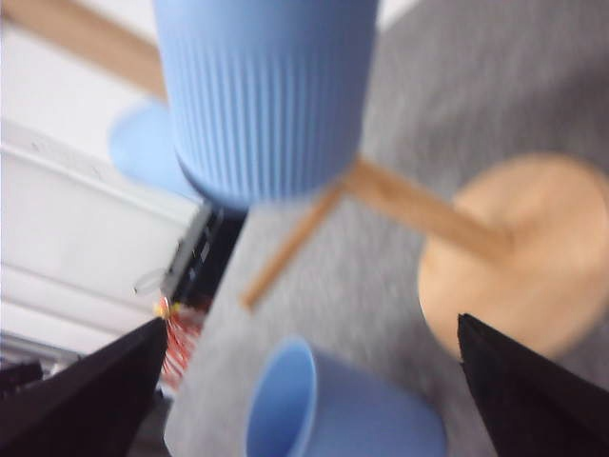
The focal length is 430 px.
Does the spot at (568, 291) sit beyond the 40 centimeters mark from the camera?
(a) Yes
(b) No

b

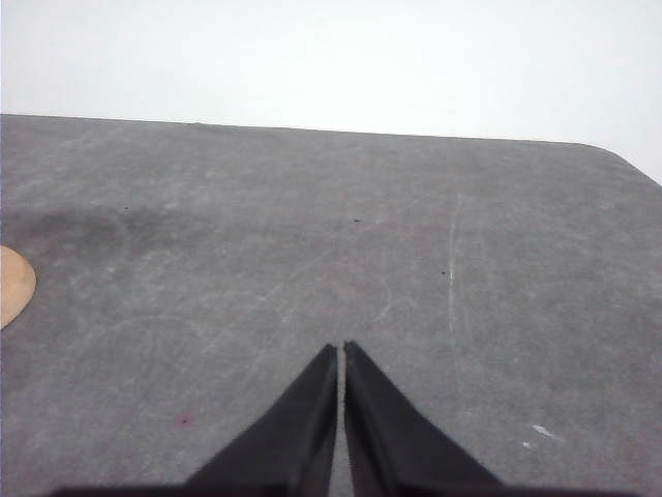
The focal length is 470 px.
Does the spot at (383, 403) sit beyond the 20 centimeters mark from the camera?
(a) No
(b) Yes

a

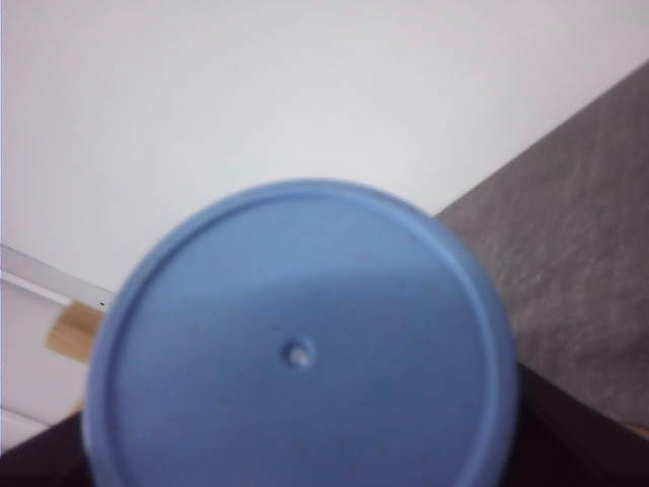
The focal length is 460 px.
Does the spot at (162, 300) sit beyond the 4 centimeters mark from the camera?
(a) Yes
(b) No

a

